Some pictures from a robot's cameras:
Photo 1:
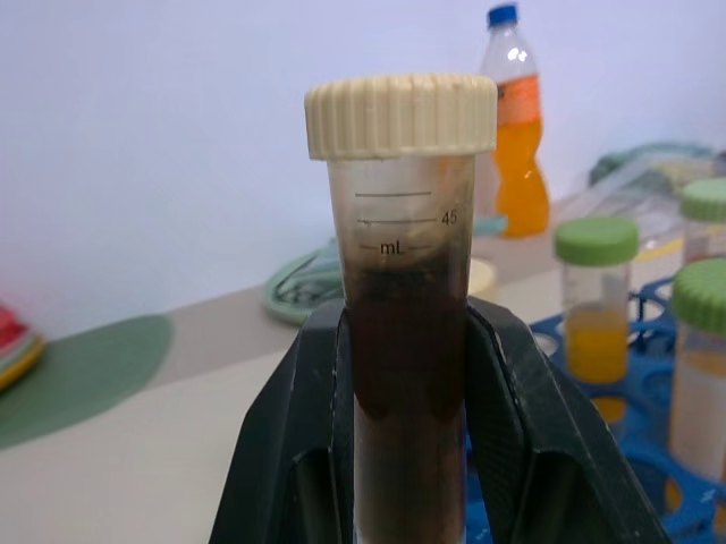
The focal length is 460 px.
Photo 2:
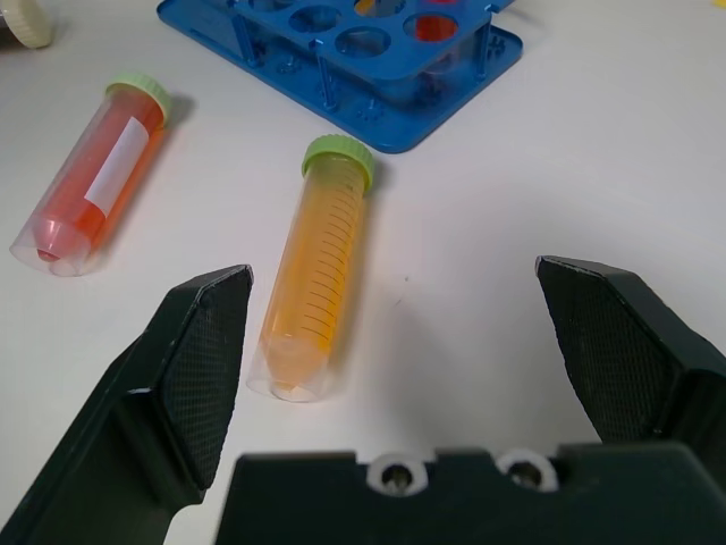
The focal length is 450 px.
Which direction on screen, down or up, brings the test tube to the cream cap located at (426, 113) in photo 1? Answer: up
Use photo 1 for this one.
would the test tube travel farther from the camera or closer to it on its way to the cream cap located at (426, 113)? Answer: closer
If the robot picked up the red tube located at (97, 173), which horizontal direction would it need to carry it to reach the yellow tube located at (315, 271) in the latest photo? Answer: right
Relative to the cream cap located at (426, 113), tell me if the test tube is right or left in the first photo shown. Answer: right
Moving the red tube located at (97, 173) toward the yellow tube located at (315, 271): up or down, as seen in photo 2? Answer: down
